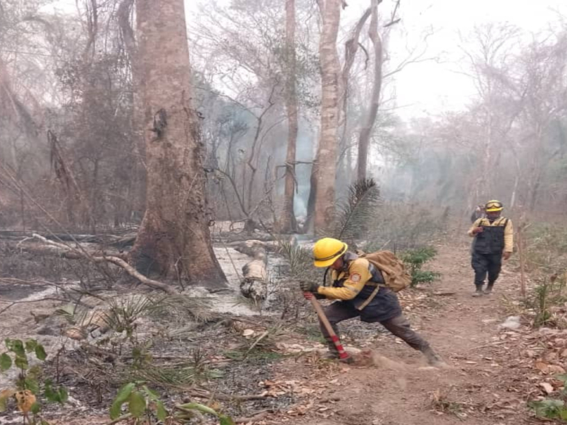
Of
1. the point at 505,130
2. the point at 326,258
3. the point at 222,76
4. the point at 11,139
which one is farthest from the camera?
the point at 505,130

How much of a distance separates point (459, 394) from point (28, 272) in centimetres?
621

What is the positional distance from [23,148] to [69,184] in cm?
584

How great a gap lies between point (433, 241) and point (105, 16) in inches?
428

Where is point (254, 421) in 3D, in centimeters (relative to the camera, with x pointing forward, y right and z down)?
(322, -20, 145)

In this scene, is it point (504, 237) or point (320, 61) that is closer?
point (504, 237)

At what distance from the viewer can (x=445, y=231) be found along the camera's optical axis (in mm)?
15576

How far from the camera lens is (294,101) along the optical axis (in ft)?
48.9

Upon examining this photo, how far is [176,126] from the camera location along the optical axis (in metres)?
6.88

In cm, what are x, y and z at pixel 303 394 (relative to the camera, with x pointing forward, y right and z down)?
(366, 16, 144)

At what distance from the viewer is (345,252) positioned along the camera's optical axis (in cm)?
416

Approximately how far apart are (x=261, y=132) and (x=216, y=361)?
2728 centimetres

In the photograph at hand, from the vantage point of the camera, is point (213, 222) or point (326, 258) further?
point (213, 222)

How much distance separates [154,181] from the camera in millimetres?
6953

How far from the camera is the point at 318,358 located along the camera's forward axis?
4337 millimetres

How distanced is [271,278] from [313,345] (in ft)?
9.46

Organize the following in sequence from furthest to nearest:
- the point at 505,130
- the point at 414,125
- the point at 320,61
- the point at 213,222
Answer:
the point at 414,125
the point at 505,130
the point at 320,61
the point at 213,222

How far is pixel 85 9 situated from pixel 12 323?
7.50 meters

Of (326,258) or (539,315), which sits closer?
(326,258)

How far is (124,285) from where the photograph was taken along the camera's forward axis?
656 cm

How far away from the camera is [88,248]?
28.3 feet

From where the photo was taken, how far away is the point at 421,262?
712 centimetres

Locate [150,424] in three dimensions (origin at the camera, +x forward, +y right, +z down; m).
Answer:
(2.71, -0.77, 1.23)
